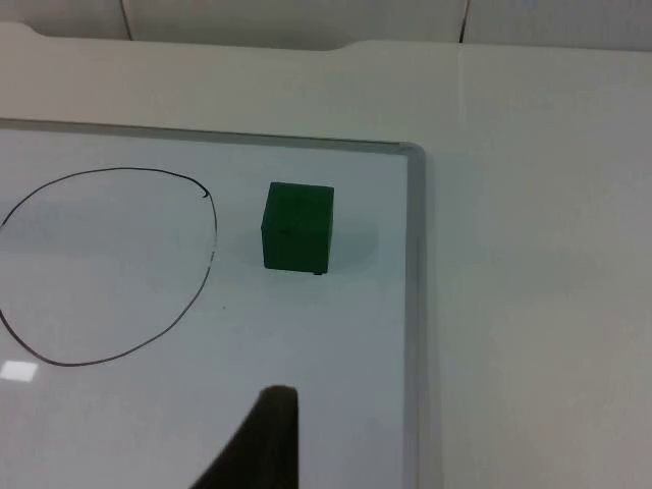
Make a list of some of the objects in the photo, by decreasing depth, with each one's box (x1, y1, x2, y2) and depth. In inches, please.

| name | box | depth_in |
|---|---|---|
| whiteboard | [0, 126, 423, 489] | 19.3 |
| green cube | [261, 182, 334, 274] | 17.7 |

